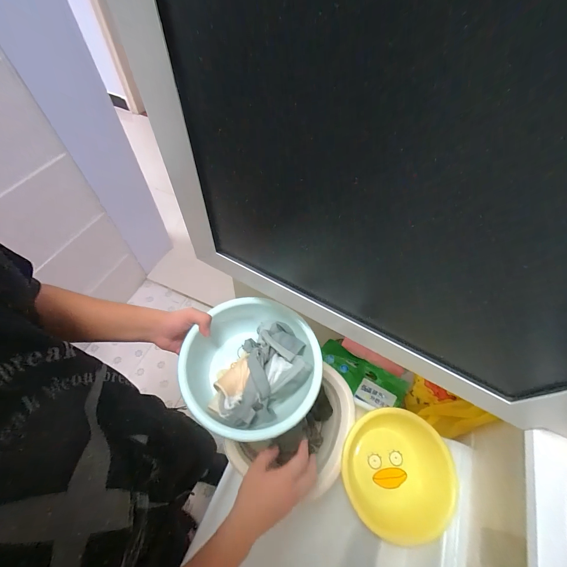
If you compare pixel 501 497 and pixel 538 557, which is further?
pixel 501 497

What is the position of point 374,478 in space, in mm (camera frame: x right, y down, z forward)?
(202, 431, 612)

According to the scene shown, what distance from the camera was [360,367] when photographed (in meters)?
0.829

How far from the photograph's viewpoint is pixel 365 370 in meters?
0.825

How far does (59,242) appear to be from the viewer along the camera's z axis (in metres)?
1.146

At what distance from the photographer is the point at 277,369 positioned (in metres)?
0.463

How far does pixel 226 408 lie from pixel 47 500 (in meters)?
0.203

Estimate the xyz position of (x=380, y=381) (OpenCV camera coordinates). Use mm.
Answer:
(283, 287, 809)

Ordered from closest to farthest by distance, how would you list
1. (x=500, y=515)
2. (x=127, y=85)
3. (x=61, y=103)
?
(x=500, y=515) < (x=61, y=103) < (x=127, y=85)

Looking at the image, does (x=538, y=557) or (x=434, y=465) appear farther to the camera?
(x=434, y=465)

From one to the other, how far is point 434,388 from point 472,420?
102 mm

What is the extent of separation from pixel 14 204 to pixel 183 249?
2.957 feet

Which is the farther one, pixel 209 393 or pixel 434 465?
pixel 434 465

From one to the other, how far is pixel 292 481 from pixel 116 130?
1524 mm

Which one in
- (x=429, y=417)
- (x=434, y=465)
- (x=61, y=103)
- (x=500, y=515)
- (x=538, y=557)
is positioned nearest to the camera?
(x=538, y=557)

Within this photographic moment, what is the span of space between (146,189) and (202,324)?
130.8 cm

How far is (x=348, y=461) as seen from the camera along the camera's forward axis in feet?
2.006

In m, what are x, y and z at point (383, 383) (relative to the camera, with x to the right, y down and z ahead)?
(0.292, 0.289, 0.805)

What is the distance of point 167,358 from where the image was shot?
4.807 feet

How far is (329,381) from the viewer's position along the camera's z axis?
0.636m

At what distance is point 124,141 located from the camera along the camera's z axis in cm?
130.6

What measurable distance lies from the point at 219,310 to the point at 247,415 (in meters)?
0.178

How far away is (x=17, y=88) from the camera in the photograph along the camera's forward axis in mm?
844
